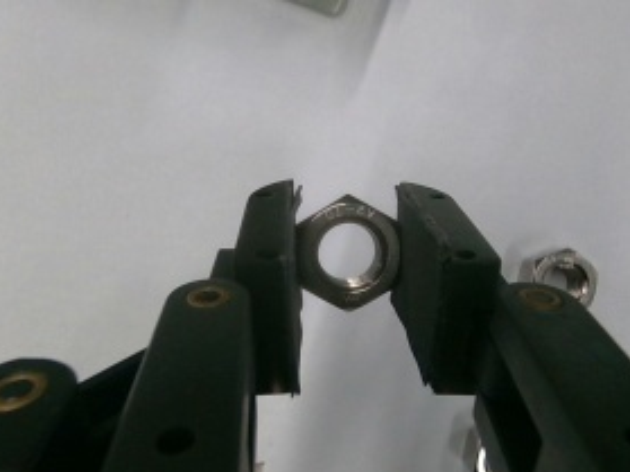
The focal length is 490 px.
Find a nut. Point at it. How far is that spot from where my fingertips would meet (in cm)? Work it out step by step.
Where the fingertips would meet: pixel (340, 250), depth ≈ 10.8 cm
Nut: pixel (565, 265), depth ≈ 15.7 cm
Forward = object depth − fingertip depth = 15.7 − 10.8 = 4.9 cm
Right of the fingertips ≈ 7.5 cm
Down from the fingertips ≈ 0.3 cm
Distance = √(forward² + right² + down²) = √(4.9² + 7.5² + 0.3²) = 9.0 cm
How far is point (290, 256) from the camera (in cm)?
8.7
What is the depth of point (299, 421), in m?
0.169
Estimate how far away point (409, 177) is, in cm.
16.8
